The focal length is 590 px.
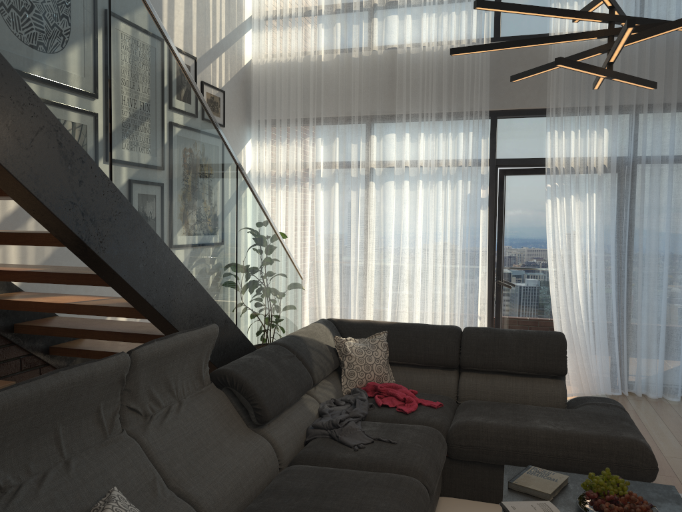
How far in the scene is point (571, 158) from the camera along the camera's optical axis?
5146mm

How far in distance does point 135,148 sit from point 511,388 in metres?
2.58

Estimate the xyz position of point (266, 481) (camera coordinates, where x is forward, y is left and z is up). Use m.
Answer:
(2.49, 0.31, -0.95)

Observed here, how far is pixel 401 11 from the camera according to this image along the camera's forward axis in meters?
5.40

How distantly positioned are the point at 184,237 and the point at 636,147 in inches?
157

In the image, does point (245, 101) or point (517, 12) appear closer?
point (517, 12)

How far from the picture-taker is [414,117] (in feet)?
17.7

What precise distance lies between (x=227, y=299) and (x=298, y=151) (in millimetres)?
2855

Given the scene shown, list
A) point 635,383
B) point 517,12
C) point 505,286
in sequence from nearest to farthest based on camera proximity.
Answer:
point 517,12 → point 635,383 → point 505,286

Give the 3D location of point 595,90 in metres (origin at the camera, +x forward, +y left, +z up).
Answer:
(4.98, -2.15, 1.39)

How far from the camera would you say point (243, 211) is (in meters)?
3.32

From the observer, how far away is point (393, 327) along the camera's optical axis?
13.2ft

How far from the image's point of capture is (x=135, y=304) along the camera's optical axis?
2.44 meters

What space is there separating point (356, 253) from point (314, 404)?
2.57 m

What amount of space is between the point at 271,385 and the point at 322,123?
3.37 metres

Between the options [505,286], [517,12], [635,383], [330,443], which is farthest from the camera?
[505,286]

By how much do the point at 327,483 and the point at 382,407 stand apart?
103 cm

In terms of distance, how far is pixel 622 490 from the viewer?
226 cm

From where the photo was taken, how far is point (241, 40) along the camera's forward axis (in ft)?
18.9

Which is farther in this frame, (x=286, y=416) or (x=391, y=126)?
(x=391, y=126)

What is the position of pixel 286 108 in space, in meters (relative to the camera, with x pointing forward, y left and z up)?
(5.75, 0.54, 1.44)

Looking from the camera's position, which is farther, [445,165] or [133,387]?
[445,165]

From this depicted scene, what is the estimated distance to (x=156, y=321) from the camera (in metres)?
2.57
